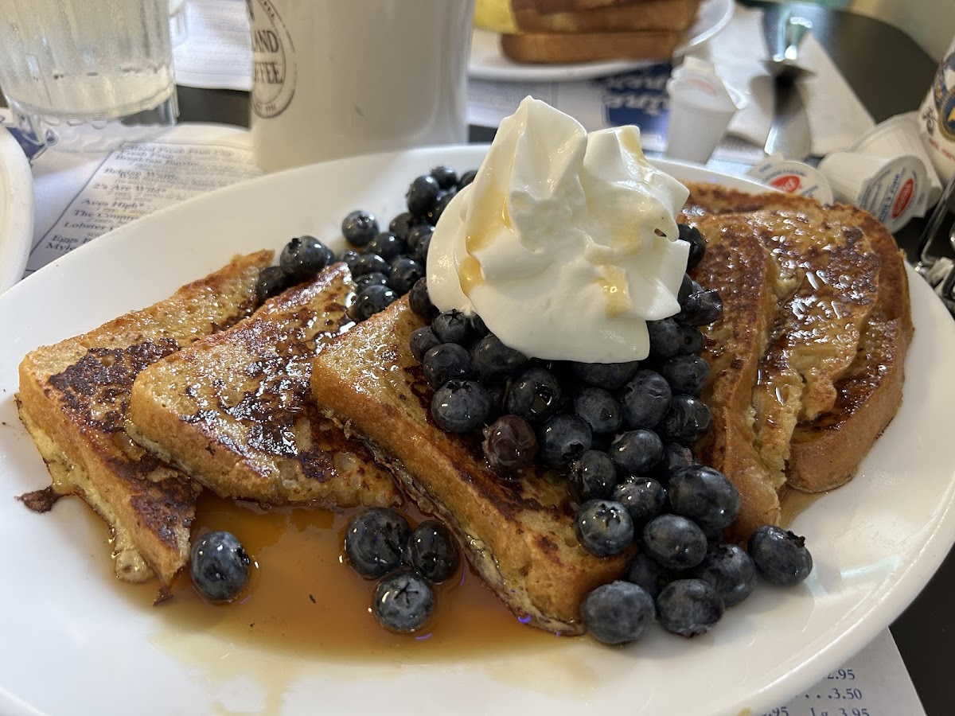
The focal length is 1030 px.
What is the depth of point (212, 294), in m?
0.297
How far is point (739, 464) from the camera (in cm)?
24.9
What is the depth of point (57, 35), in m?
0.350
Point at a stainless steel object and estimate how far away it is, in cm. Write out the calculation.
Location: (787, 87)
Endpoints: (785, 11), (789, 158)
Size in the image = √((789 - 785)² + (158 - 11)²) = 147 px
Actual size ≈ 6.5 cm
Distance from the camera = focal length × actual size / size in the image = 1030 × 6.5 / 147 = 45.5 cm
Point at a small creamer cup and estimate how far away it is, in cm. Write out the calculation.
Location: (877, 184)
Endpoints: (820, 165), (917, 196)
Size in the image = √((917 - 820)² + (196 - 165)²) = 102 px
Actual size ≈ 3.7 cm
Distance from the camera = focal length × actual size / size in the image = 1030 × 3.7 / 102 = 37.4 cm
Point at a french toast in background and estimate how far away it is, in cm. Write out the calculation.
Location: (808, 338)
Endpoints: (799, 197), (816, 490)
Size in the image = √((816 - 799)² + (490 - 197)²) = 293 px
Actual size ≈ 8.0 cm
Distance from the camera = focal length × actual size / size in the image = 1030 × 8.0 / 293 = 28.1 cm
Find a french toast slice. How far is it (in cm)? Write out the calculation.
Location: (460, 476)
Endpoints: (337, 339), (583, 628)
Size in the image = √((583 - 337)² + (628 - 339)²) = 380 px
Actual size ≈ 9.3 cm
Distance from the camera = focal length × actual size / size in the image = 1030 × 9.3 / 380 = 25.2 cm
